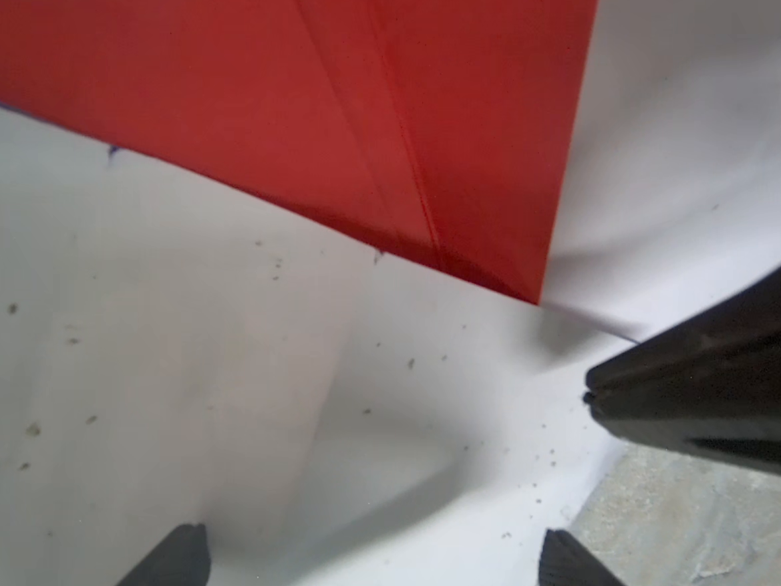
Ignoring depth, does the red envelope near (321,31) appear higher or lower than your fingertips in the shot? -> Higher
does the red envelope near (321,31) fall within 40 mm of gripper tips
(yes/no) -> No
